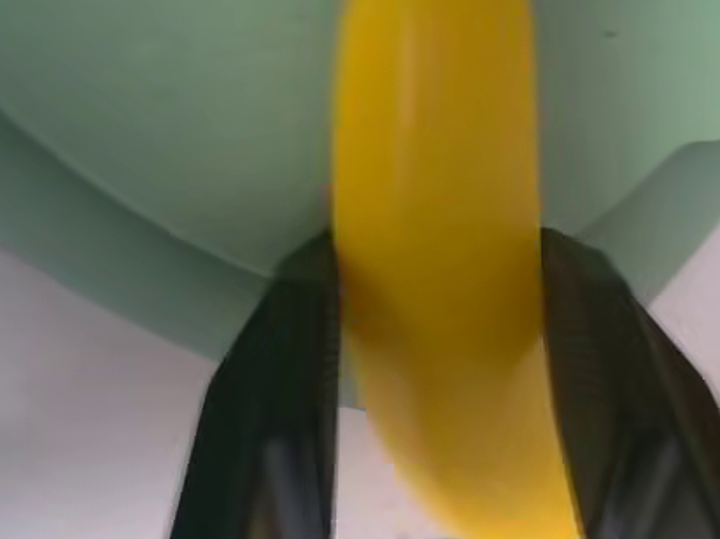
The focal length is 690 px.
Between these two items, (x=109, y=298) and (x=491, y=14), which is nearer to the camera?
(x=491, y=14)

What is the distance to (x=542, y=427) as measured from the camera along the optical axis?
12.7 centimetres

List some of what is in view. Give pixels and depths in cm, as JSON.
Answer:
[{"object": "banana", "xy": [440, 144], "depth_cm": 10.6}]

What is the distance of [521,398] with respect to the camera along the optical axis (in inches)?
4.87

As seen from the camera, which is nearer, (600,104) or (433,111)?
(433,111)

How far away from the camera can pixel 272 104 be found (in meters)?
0.130

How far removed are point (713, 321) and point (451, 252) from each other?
105 mm

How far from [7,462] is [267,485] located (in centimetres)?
9.0

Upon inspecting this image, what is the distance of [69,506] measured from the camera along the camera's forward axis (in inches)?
5.93

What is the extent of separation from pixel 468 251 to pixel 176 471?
8.6 centimetres

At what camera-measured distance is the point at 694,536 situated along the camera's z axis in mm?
75

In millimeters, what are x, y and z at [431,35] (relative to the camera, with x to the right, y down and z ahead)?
(11, -35, 101)

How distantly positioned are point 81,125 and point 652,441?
0.344 feet

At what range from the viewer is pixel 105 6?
0.382 ft

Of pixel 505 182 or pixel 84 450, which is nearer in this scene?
pixel 505 182

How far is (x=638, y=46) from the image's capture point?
143 millimetres

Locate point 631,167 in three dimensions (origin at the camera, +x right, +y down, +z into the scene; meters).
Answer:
(0.062, -0.023, 0.154)

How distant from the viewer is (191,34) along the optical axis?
122mm
